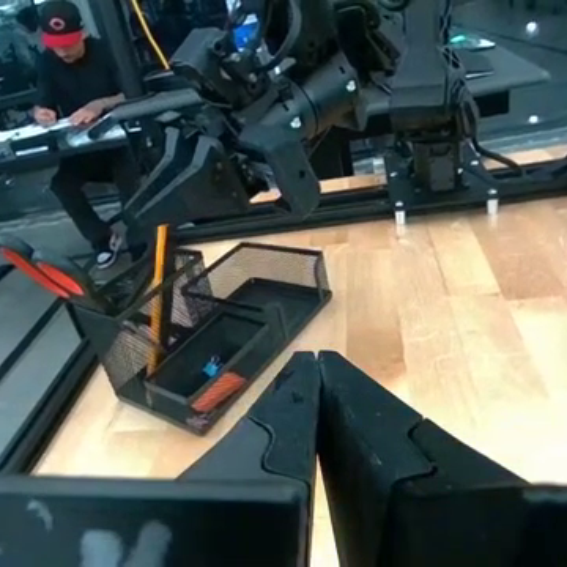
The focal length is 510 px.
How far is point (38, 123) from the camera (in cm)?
212.5
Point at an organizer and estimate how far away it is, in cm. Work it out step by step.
Pixel: (191, 344)
Edges: (113, 383), (325, 270)
Size in the image = sqrt((325 - 113)**2 + (383 - 270)**2) = 240 px
Actual size ~ 22.1 cm
Distance = focal length * actual size / size in the image = 510 * 22.1 / 240 = 47.0 cm
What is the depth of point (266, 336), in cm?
43.4
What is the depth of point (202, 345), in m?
0.440
